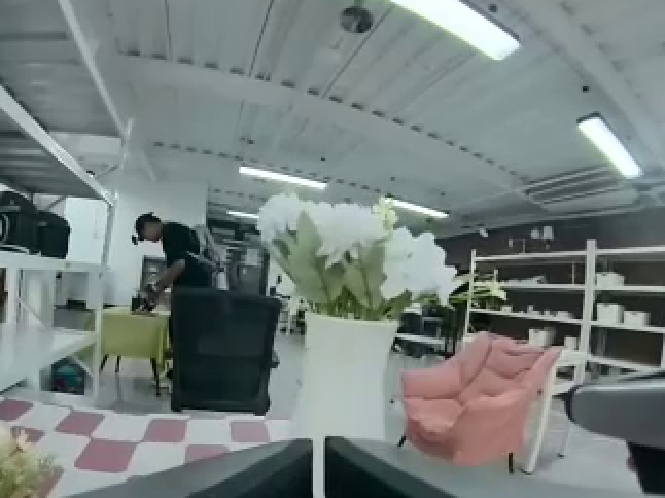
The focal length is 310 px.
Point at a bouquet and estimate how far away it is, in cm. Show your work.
Position in the image: (355, 264)
Endpoints: (350, 316), (360, 206)
Size in the image = √((360 − 350)² + (316 − 206)²) = 110 px
Real size ≈ 8.1 cm
Distance from the camera = focal length × real size ÷ size in the image = 310 × 8.1 ÷ 110 = 22.8 cm
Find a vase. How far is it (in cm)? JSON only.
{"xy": [346, 354], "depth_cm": 23.1}
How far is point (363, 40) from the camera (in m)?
1.890
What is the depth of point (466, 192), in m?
4.466
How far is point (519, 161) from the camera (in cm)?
323.3
